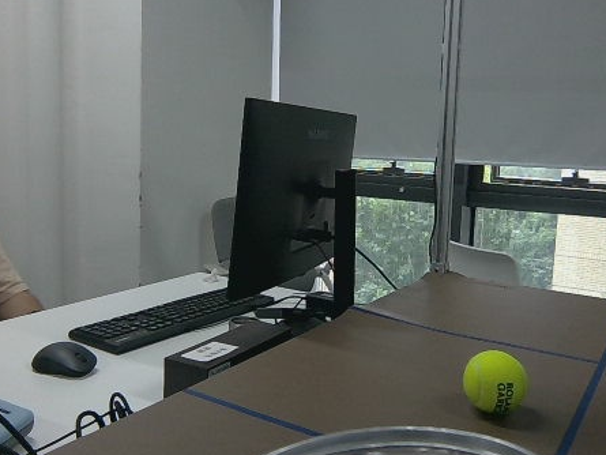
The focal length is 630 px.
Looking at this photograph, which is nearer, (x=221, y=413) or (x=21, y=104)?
(x=221, y=413)

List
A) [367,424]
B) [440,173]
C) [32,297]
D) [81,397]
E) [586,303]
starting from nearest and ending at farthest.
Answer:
[367,424]
[81,397]
[586,303]
[440,173]
[32,297]

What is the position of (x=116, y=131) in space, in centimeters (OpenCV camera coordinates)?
(-66.9, -34.6, 230.4)

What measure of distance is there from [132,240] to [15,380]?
4.456ft

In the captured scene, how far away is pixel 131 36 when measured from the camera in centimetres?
222.5

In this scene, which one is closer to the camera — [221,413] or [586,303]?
[221,413]

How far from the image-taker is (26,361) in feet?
3.540

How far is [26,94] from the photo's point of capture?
2.350 m

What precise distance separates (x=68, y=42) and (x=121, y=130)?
0.394 m

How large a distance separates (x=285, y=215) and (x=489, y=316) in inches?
15.42

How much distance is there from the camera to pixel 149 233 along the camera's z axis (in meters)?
2.340

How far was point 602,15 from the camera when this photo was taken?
2.228 meters

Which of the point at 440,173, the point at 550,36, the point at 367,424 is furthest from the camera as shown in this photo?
the point at 550,36

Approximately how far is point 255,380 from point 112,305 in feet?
2.486

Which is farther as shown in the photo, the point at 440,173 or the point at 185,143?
the point at 185,143

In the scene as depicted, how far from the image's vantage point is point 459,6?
52.68 inches

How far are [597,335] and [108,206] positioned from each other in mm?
1839

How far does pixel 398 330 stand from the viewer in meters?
0.977

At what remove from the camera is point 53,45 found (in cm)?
233.0

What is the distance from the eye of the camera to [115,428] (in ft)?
2.114

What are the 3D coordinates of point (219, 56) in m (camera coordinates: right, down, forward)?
(-0.336, -0.694, 2.569)

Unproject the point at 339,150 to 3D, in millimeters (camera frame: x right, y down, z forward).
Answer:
(77, -161, 1311)

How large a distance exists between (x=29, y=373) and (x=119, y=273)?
1.376 metres
